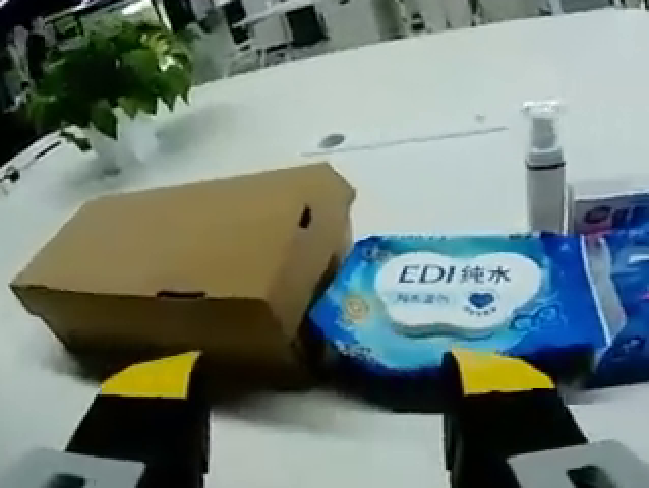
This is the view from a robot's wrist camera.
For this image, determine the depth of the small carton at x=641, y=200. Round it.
It's about 9 in away.
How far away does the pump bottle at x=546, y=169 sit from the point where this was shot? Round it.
About 10 in.
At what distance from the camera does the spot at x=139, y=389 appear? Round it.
Close to 4 in.
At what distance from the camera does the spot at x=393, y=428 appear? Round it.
Depth: 10 in.
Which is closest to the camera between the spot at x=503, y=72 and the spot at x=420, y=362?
It's the spot at x=420, y=362.
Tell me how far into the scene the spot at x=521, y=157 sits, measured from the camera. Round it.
Maybe 17 in.
